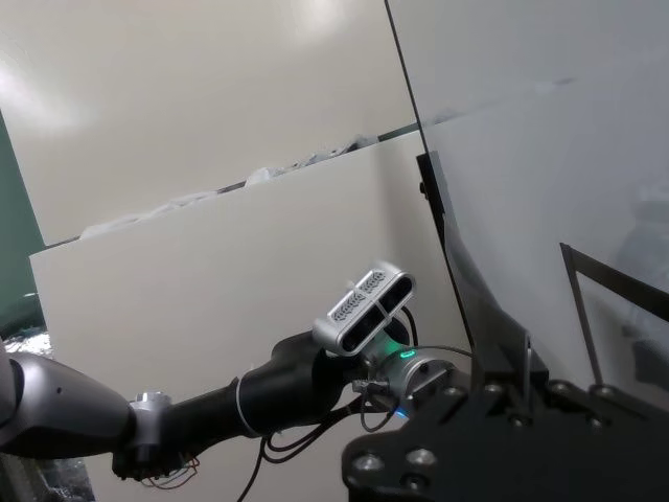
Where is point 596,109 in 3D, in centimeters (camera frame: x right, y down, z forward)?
(12.0, -7.2, 30.3)

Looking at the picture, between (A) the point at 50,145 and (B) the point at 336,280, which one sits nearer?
(B) the point at 336,280

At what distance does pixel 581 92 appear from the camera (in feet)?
1.032

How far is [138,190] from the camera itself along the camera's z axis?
4.084 feet

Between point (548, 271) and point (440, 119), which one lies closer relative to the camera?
point (548, 271)

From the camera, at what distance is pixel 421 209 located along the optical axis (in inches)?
41.86

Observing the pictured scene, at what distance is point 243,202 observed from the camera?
1.088 metres

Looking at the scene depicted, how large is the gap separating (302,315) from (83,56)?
677 millimetres

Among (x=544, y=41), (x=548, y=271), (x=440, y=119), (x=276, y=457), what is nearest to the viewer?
(x=544, y=41)

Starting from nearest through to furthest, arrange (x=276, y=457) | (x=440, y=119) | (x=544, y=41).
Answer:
(x=544, y=41)
(x=440, y=119)
(x=276, y=457)

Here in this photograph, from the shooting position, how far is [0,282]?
1.500m

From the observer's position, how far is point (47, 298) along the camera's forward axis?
1.113 meters

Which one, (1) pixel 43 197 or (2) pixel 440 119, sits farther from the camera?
(1) pixel 43 197

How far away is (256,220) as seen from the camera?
1087mm

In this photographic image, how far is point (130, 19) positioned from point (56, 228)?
17.00 inches

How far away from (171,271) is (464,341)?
515 mm

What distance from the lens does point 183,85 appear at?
4.053 ft

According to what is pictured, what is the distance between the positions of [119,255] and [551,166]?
2.898 feet

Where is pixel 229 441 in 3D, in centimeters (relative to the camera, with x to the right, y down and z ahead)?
(-19.2, 30.6, 106.8)

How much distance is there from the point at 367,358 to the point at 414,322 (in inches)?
18.37

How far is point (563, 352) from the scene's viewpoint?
0.493 meters

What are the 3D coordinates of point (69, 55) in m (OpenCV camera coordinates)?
(-0.535, -0.398, 1.247)

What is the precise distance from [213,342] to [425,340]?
0.364 meters
